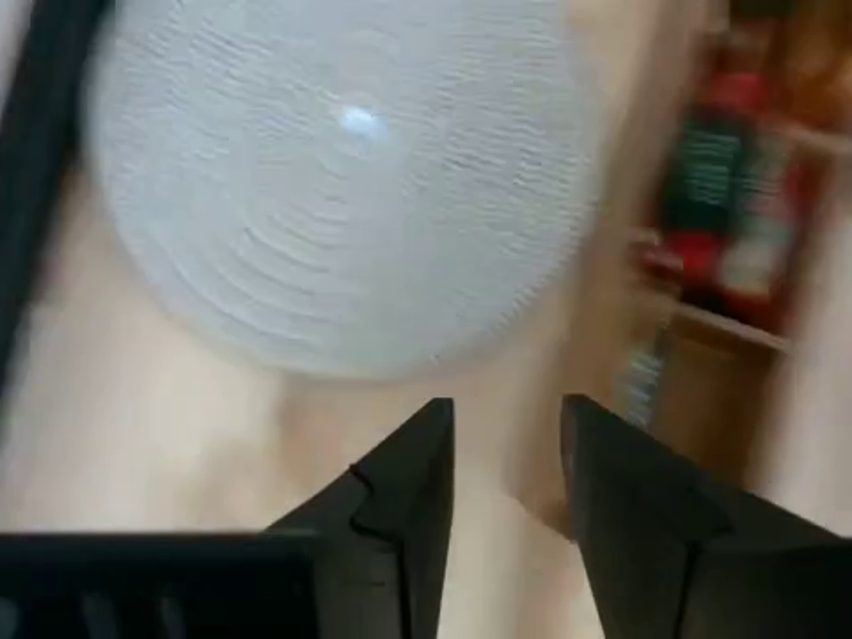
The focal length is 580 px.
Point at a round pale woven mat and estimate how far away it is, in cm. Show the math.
Position in the image: (341, 178)
Endpoints: (105, 189), (591, 189)
Size in pixels = 591 - 105 = 486 px
True size ≈ 18.1 cm
Distance from the camera = focal length · true size / size in pixels = 580 · 18.1 / 486 = 21.6 cm
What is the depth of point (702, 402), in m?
0.216
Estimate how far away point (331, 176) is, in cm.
21.5
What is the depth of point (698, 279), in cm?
18.2
